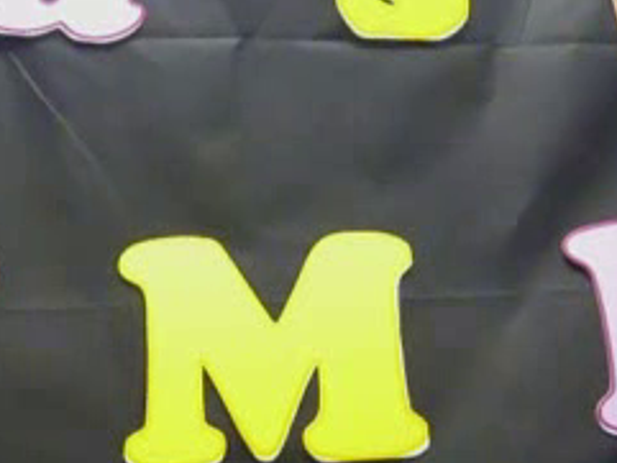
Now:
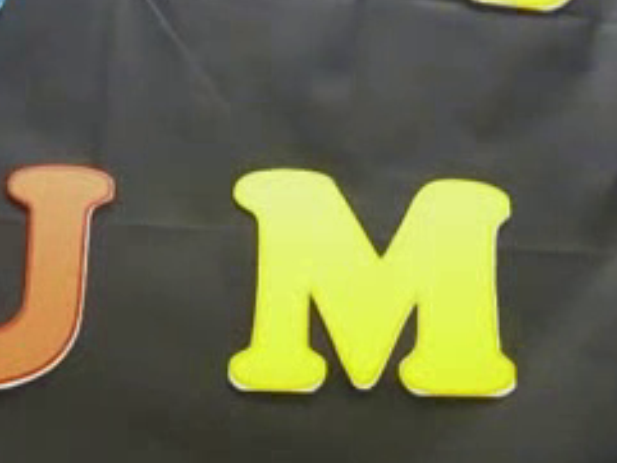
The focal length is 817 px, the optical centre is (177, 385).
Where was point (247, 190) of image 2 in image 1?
[132, 262]
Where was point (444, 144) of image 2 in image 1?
[338, 194]
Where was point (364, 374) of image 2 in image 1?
[266, 445]
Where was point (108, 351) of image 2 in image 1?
[1, 440]
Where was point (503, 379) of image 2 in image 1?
[414, 439]
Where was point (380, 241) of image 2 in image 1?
[274, 304]
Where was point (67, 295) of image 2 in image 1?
out of view
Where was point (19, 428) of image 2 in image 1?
out of view
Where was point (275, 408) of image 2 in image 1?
out of view
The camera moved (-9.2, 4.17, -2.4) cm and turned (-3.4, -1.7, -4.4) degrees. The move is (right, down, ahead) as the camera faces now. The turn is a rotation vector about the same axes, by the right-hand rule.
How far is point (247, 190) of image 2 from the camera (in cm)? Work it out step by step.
Same point in image 1: (132, 262)
Lens distortion: too large to triangulate
Estimated depth ~ 91.4 cm
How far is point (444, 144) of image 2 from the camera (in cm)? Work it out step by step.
Same point in image 1: (338, 194)
Lens distortion: too large to triangulate
Estimated depth ~ 92.1 cm
